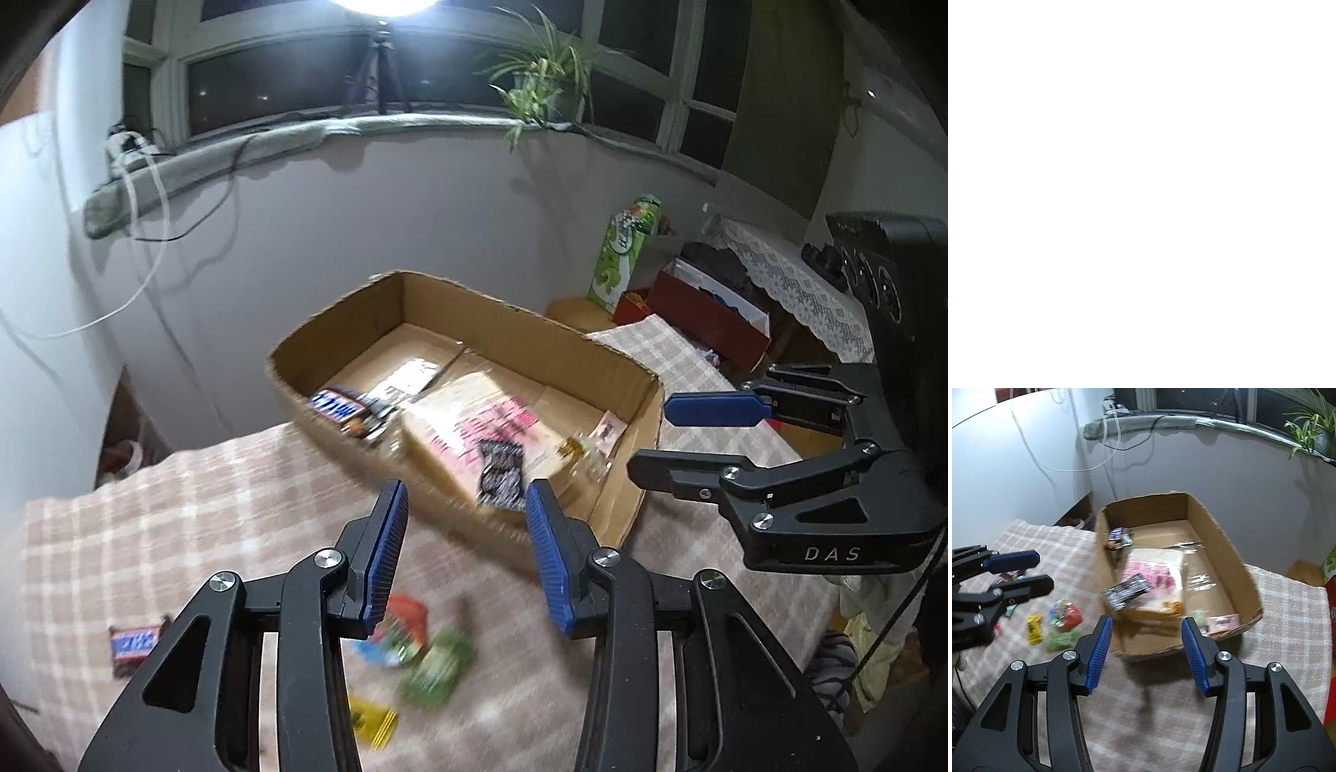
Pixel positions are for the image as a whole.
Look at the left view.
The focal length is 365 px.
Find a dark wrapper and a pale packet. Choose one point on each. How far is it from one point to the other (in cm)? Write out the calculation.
Dark wrapper: at (500, 472), depth ≈ 18.6 cm
Pale packet: at (475, 421), depth ≈ 22.4 cm
Difference across the image ≈ 2.7 cm
Depth difference = 22.4 − 18.6 = 3.8 cm
Straight-line distance = √(difference across the image² + depth difference²) = √(2.7² + 3.8²) = 4.7 cm
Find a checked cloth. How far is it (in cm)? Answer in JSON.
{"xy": [237, 493], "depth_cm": 21.5}
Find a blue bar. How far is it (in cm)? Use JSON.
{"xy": [339, 406], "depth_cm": 23.1}
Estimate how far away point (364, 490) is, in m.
0.23
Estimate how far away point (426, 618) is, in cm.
17.7
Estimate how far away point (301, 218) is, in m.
0.48
